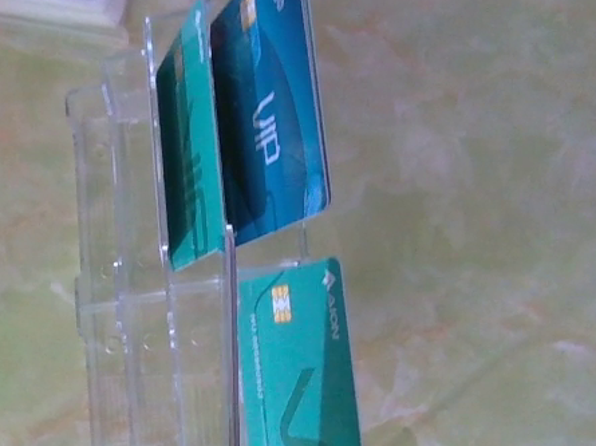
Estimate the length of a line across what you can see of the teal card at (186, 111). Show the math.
True size ≈ 8.1 cm
Opposite edges: (180, 31), (199, 258)
Size in the image = √((199 − 180)² + (258 − 31)²) = 228 px
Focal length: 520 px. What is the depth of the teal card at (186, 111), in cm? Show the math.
Distance = focal length × true size ÷ size in the image = 520 × 8.1 ÷ 228 = 18.5 cm
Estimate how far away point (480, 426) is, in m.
0.23
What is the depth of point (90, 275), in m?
0.26
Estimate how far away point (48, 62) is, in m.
0.28
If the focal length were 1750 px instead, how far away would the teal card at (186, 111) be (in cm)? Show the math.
Distance = focal length × true size ÷ size in the image = 1750 × 8.1 ÷ 228 = 62.2 cm
